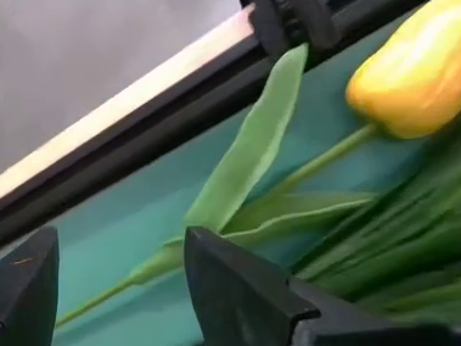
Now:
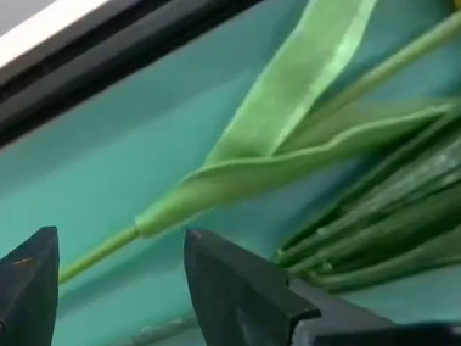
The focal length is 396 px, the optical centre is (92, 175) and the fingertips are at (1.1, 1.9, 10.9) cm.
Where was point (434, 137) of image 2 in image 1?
[353, 225]
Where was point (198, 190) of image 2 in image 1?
[169, 254]
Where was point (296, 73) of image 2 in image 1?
[233, 176]
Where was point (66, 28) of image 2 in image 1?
[97, 135]
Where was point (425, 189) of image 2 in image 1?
[333, 269]
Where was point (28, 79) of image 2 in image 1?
[73, 171]
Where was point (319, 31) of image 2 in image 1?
[249, 145]
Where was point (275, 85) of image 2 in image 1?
[219, 184]
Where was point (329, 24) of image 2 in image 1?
[256, 140]
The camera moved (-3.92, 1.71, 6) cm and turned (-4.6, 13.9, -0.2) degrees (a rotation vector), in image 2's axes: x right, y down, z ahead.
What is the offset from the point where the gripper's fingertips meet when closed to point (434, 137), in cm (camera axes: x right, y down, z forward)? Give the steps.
Match in image 1: (353, 225)
Lens distortion: small
Without the rotation = (353, 225) rotated by (4.6, -13.9, 0.2) degrees = (231, 190)
Disparity in x = 231 - 434 = -203 px
Pixels from centre = 231 - 92 = 139 px
Depth = (focal length × move right - pixels from centre × move ahead) / disparity = (396 × (-3.92) - 139 × 6) / (-203) = (-1552.32 - 834) / (-203) = -2386.32 / (-203) = 11.8 cm
Right of the camera ≈ 10.4 cm
Down from the camera ≈ -1.1 cm
From the fingertips = (right, down, depth) - fingertips = (10.4, -1.1, 11.8) - (1.1, 1.9, 10.9) = (9.3, -3.0, 0.9) cm
Between the fingers? no
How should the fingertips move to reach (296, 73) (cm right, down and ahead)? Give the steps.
Match in image 1: (233, 176)
Lens distortion: small
Without the rotation = (233, 176) rotated by (4.6, -13.9, 0.2) degrees = (132, 145)
Disparity in x = 132 - 296 = -164 px
Pixels from centre = 132 - 92 = 40 px
Depth = (focal length × move right - pixels from centre × move ahead) / disparity = (396 × (-3.92) - 40 × 6) / (-164) = (-1552.32 - 240) / (-164) = -1792.32 / (-164) = 10.9 cm
Right of the camera = (x - centre x) × depth / focal length = (296 - 92) × 10.9 / 396 = 5.6 cm
Down from the camera = (y - centre y) × depth / focal length = (73 - 175) × 10.9 / 396 = -2.8 cm
From the fingertips = (right, down, depth) - fingertips = (5.6, -2.8, 10.9) - (1.1, 1.9, 10.9) = (4.5, -4.7, 0.0) cm
Between the fingers? no
